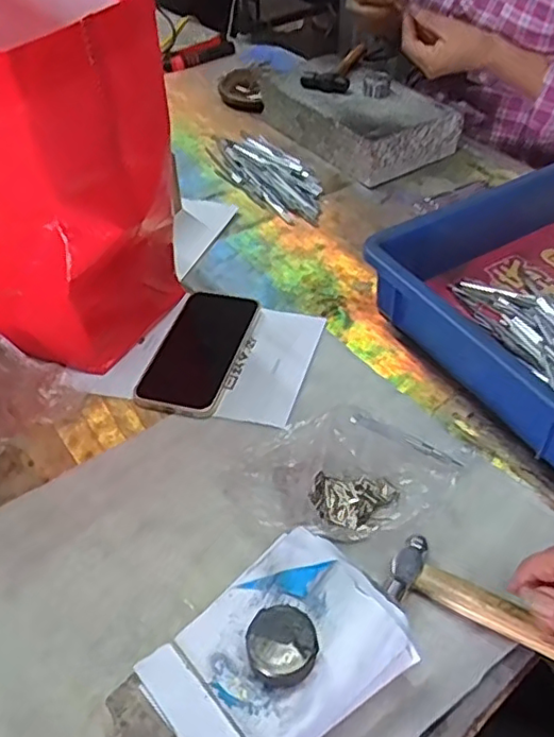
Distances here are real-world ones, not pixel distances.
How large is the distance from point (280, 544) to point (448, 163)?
22.48 inches

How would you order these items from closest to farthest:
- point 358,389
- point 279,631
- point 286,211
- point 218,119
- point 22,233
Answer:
point 279,631 < point 22,233 < point 358,389 < point 286,211 < point 218,119

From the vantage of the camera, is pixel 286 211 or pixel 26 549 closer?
pixel 26 549

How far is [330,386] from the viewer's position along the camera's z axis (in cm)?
56.1

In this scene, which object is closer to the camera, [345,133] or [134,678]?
[134,678]

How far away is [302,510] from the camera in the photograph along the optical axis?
1.500 ft

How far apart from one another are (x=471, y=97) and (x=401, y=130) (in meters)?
0.238

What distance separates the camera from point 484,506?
474 mm

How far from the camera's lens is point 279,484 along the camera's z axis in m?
0.470

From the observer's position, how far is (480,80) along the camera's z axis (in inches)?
33.89

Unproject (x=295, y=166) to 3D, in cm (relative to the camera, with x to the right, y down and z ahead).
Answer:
(2.2, -24.7, 78.5)

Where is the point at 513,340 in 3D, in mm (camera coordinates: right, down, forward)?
(209, -25, 564)

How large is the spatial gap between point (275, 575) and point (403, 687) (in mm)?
102

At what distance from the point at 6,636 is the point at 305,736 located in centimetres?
20.5

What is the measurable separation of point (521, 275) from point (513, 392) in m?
0.203

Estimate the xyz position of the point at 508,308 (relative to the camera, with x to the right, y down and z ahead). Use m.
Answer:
(0.216, -0.056, 0.594)

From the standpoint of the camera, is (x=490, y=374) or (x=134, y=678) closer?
(x=134, y=678)

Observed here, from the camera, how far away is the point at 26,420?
53.2 centimetres

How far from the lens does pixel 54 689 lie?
40.1 centimetres

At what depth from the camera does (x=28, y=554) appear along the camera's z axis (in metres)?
0.460

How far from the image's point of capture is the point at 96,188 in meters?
0.463

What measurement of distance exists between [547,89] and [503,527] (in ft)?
1.818

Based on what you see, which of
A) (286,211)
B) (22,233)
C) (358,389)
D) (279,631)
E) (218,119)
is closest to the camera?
(279,631)
